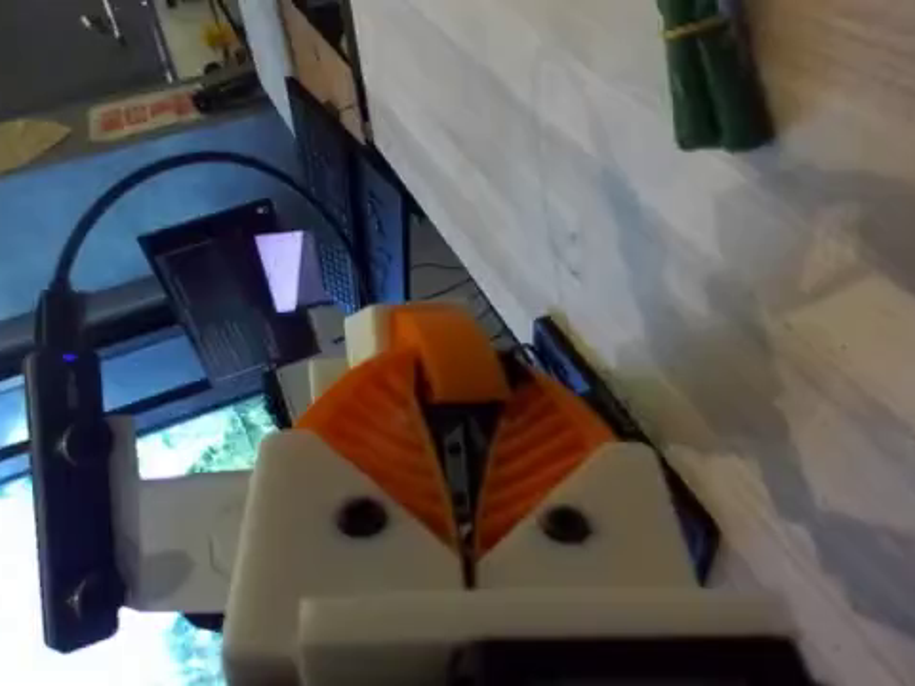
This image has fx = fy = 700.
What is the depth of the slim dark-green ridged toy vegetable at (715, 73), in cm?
24.4
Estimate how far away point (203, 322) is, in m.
2.13
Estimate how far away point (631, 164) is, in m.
0.34
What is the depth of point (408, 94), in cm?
66.0
